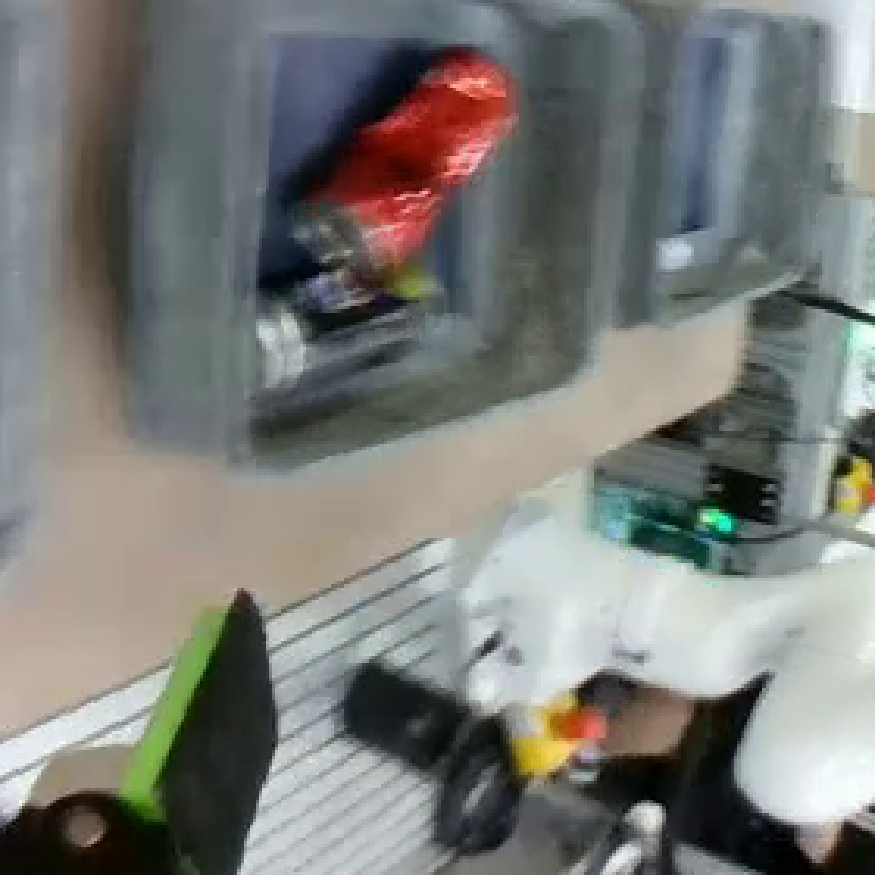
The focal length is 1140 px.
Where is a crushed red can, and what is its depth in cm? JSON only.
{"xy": [370, 220], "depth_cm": 51.4}
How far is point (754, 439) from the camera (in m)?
2.20
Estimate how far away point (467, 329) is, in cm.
67.1
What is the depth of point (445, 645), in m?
1.02
